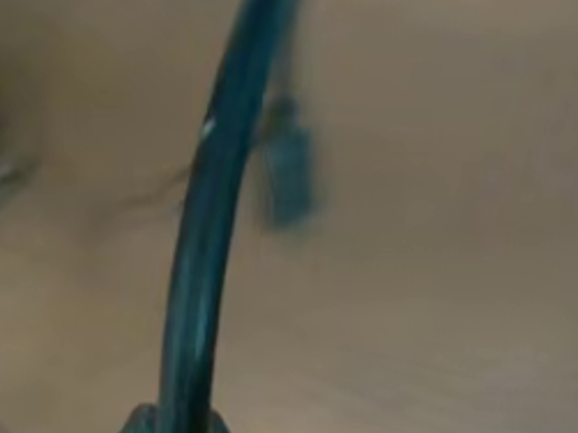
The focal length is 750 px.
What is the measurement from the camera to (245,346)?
0.436 metres

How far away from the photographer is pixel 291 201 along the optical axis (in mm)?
461

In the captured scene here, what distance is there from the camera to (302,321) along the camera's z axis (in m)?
0.444

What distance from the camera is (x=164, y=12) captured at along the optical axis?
482 millimetres

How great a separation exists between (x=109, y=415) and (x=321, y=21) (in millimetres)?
280

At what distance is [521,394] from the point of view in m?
0.450

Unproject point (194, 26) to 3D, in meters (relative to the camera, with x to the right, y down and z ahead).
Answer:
(-0.063, -0.125, 0.482)

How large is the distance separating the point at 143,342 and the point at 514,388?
0.696 feet

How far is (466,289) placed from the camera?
18.16 inches

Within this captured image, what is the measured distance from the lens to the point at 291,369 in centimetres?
43.7

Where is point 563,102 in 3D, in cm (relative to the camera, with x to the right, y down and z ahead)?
(17.1, -7.3, 49.9)

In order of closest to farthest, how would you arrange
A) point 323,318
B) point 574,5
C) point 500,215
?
1. point 323,318
2. point 500,215
3. point 574,5

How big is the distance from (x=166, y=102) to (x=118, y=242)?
0.312 feet

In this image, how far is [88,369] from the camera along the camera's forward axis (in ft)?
1.383

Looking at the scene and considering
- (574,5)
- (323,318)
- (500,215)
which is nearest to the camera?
(323,318)

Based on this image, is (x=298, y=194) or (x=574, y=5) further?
(x=574, y=5)

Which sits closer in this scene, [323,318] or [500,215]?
[323,318]

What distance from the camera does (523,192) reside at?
48.1 centimetres

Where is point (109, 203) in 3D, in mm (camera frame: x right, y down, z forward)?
(-110, -8, 446)

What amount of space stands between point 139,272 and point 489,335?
206mm

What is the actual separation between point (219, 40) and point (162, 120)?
0.221 feet

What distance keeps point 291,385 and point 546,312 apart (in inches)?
6.16

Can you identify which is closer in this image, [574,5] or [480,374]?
[480,374]
